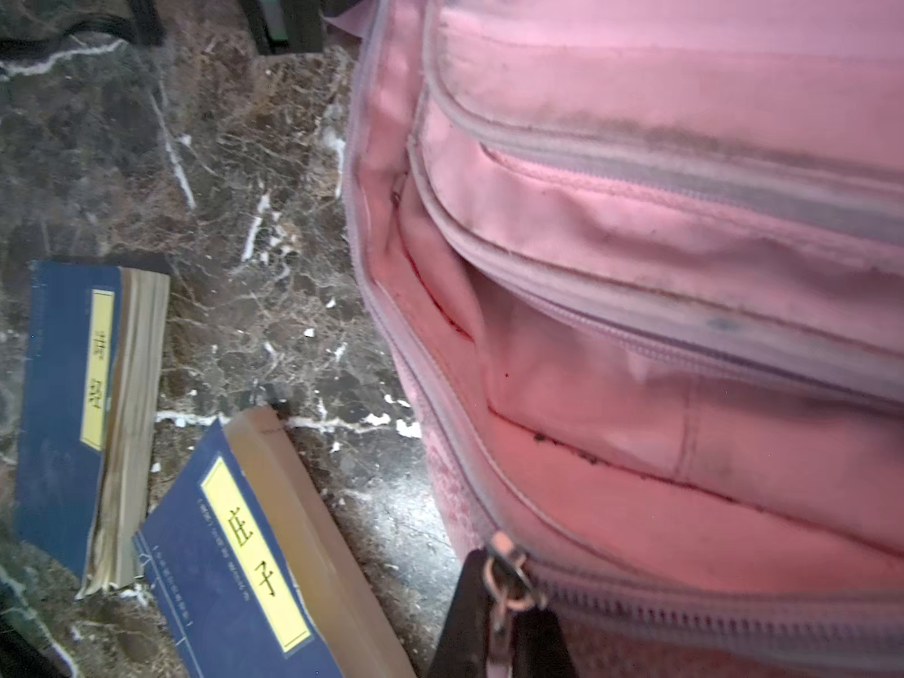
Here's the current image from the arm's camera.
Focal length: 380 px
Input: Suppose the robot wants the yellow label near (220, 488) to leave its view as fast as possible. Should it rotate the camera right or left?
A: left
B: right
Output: B
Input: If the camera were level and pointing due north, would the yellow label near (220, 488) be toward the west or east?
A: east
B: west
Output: B
